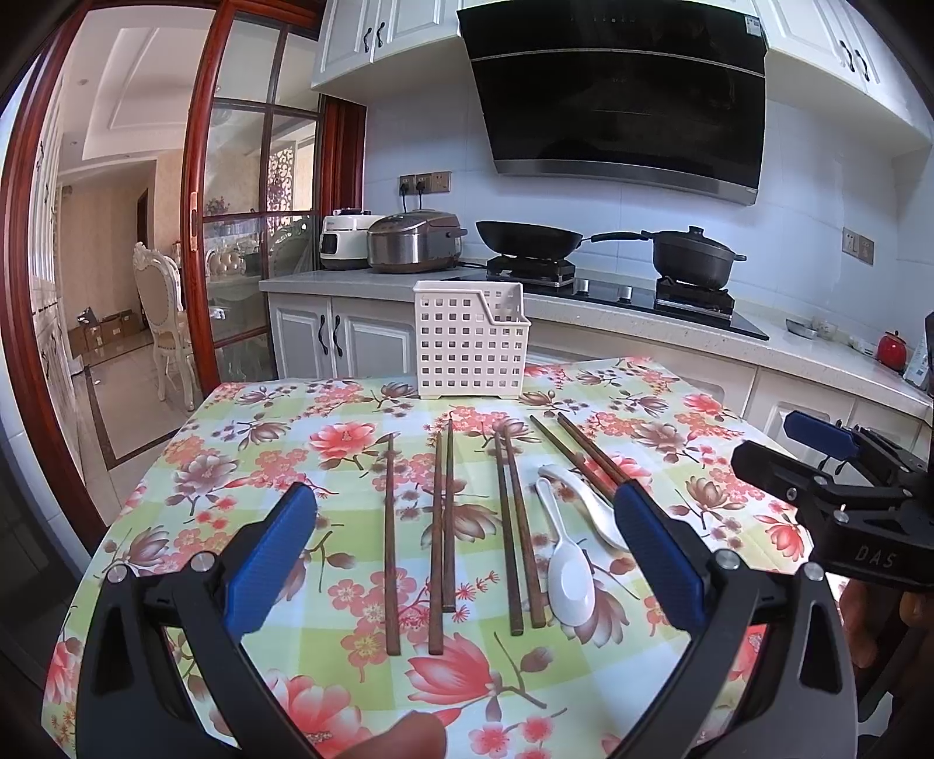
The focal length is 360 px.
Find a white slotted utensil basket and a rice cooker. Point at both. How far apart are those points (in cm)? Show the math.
White slotted utensil basket: pixel (469, 343), depth ≈ 44.7 cm
Rice cooker: pixel (413, 247), depth ≈ 107.5 cm
Gap in the image plane ≈ 41.9 cm
Depth gap = 107.5 - 44.7 = 62.8 cm
Distance = √(gap in the image plane² + depth gap²) = √(41.9² + 62.8²) = 75.5 cm
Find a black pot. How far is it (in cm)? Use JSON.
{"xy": [695, 261], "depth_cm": 69.0}
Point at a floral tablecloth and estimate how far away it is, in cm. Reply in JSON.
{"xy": [280, 444], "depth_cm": 35.9}
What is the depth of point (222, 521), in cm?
24.0
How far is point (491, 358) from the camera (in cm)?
45.9
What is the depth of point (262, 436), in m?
0.371
